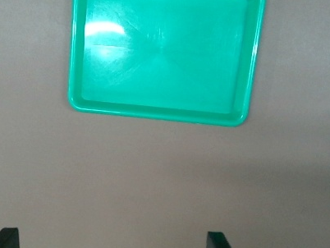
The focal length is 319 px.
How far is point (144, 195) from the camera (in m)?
0.66
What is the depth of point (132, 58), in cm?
60.3
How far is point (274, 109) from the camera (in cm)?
60.7
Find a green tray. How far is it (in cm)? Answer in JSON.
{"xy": [74, 52], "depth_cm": 58.6}
